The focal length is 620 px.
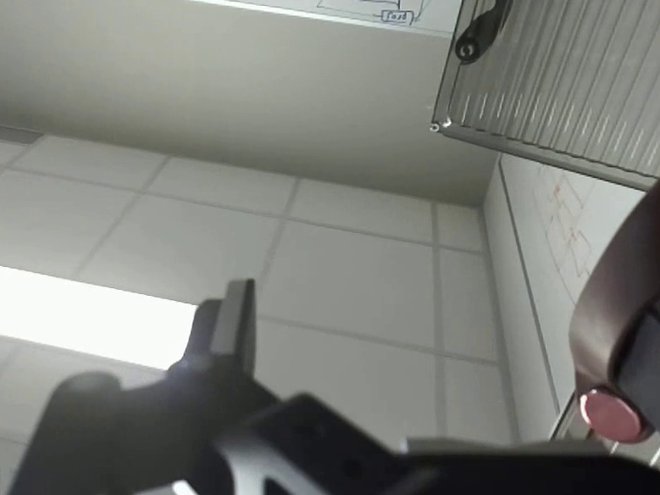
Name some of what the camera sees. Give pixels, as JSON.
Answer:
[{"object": "curved door handle", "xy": [650, 254]}]

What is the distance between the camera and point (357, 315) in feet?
6.885

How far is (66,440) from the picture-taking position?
0.095 meters

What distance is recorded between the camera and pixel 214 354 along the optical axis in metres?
0.120

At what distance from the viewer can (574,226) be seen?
1.530 metres

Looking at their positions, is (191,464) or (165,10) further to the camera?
(165,10)

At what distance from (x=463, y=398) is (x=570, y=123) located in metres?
1.536

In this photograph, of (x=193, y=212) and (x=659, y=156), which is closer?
(x=659, y=156)

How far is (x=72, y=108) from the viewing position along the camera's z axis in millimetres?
2707

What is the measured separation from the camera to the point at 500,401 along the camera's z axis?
1.870 metres

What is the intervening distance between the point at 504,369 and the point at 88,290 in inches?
54.03

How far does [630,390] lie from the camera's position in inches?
5.71

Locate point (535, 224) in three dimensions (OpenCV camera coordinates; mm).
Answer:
(610, -70, 1875)

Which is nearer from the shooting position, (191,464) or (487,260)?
(191,464)

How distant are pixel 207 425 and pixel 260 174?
267.4cm

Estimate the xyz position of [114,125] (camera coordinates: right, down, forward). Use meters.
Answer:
(-0.964, -0.545, 2.730)

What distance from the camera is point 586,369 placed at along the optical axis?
0.544ft
